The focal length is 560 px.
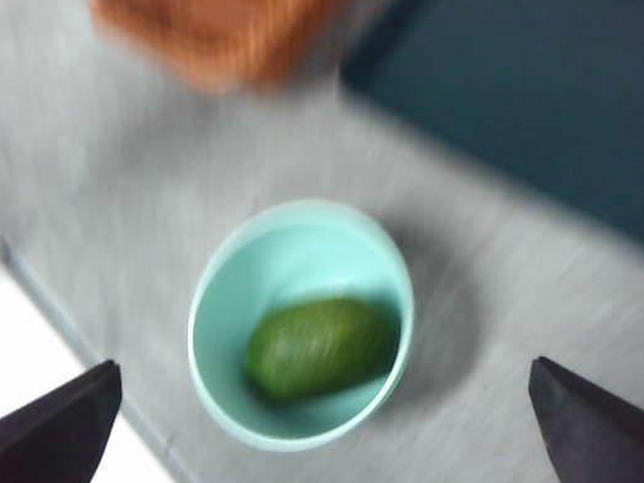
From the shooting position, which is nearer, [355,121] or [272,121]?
[355,121]

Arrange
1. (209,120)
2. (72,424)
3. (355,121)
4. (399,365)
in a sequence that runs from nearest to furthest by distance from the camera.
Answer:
(72,424) < (399,365) < (355,121) < (209,120)

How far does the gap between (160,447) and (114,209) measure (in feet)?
0.612

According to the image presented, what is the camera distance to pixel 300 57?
1.326ft

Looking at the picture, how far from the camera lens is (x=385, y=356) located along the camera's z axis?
0.925 ft

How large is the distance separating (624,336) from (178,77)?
375 mm

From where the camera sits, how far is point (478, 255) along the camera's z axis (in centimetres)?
30.9

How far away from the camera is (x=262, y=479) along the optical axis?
1.021ft

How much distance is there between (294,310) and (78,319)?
0.667 feet

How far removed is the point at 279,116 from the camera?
0.403 metres

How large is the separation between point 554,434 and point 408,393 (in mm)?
193

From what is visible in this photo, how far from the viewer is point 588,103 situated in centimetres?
31.4

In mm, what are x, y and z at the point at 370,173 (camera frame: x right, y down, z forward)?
(31, -43, 355)

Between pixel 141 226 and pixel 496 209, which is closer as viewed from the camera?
pixel 496 209

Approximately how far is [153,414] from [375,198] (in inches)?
7.68

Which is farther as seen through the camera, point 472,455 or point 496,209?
point 496,209

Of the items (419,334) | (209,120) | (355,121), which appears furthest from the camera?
(209,120)

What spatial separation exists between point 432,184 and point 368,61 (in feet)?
0.359

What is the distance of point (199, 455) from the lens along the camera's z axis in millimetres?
331

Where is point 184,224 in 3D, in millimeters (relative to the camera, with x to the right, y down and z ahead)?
(-98, -12, 400)

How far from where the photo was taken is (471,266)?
1.010 feet

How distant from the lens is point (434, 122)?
13.68 inches

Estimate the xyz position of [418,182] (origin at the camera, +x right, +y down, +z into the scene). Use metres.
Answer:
(0.059, -0.036, 0.340)
